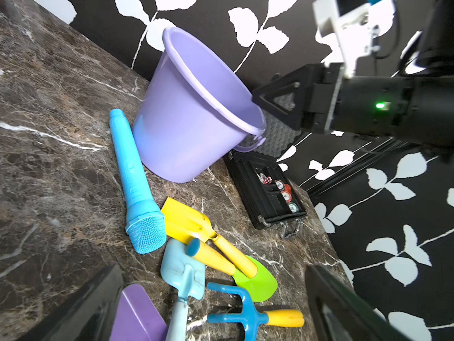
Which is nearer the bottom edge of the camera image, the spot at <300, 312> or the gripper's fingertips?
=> The spot at <300, 312> is closer to the bottom edge than the gripper's fingertips.
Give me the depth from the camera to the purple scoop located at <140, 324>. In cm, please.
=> 19.9cm or so.
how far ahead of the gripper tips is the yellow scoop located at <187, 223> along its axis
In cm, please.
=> About 16.6cm.
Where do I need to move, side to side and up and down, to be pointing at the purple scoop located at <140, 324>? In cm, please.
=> 7.5cm to the left and 14.1cm down, roughly.
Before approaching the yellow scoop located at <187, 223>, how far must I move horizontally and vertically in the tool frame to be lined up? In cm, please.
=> It's 3.8cm to the left and 12.2cm down in the gripper's frame.
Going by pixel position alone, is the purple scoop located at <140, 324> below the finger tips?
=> Yes.
